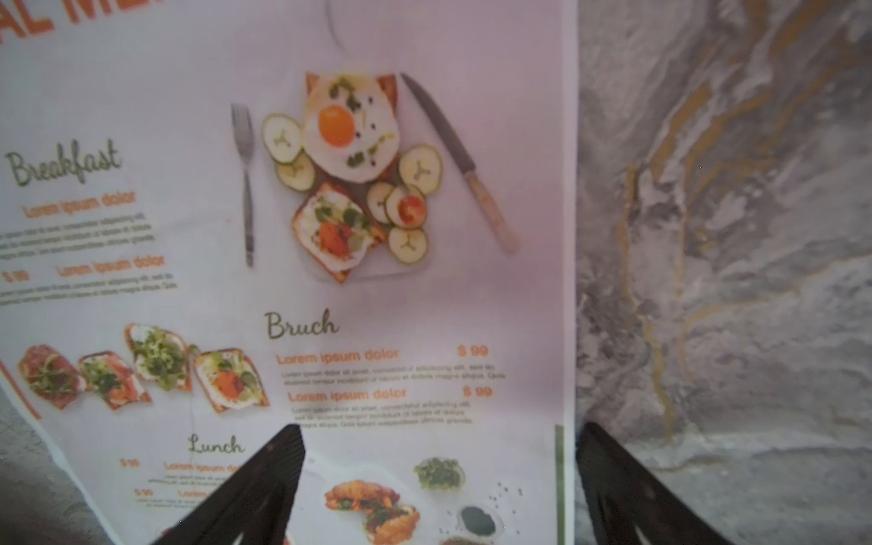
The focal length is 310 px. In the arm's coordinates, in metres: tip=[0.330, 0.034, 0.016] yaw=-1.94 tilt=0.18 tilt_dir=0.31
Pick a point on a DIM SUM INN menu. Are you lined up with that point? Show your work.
DIM SUM INN menu: pixel (289, 180)
Spot straight below the gripper: (440, 424)
Gap right in the picture ≈ -0.041 m
Gap up in the picture ≈ 0.072 m
Picture right, in the arm's axes = (cos(yaw), sin(yaw)) = (cos(-1.94), sin(-1.94)) = (-0.361, -0.933)
Picture up, in the arm's axes = (-sin(yaw), cos(yaw)) = (0.933, -0.361)
Move = gap right · picture right + gap up · picture up = -0.041 · (-0.361, -0.933) + 0.072 · (0.933, -0.361) = (0.082, 0.012) m
Goal = tip + move = (0.330, 0.034) + (0.082, 0.012) = (0.412, 0.046) m
Length of the move = √(0.082² + 0.012²) = 0.083 m
Lined up (within 0.02 m)? 0.083 ≥ 0.02, so no
